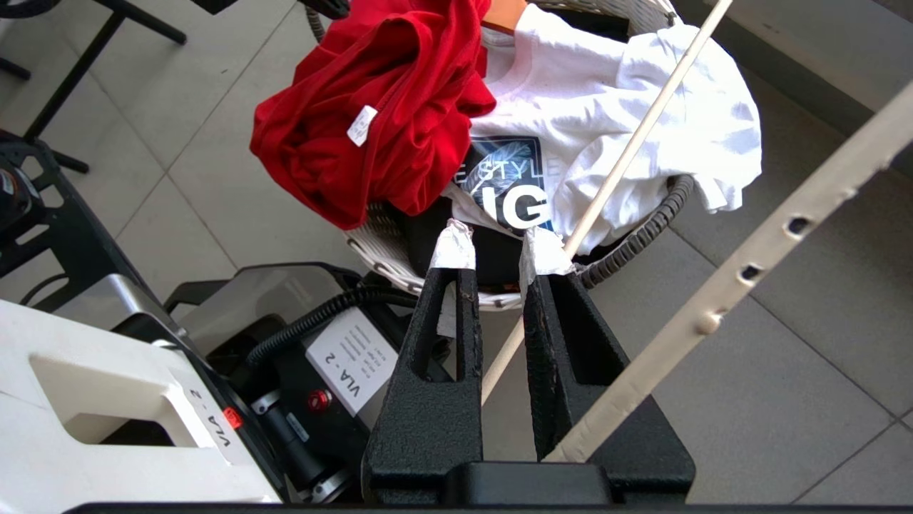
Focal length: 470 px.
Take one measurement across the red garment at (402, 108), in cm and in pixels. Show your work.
True size ≈ 16.8 cm
Opposite edges: (325, 38), (461, 161)
Size in the image = √((461 - 325)² + (161 - 38)²) = 183 px
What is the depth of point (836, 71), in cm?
51.9
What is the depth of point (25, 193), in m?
0.464
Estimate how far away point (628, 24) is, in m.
0.443
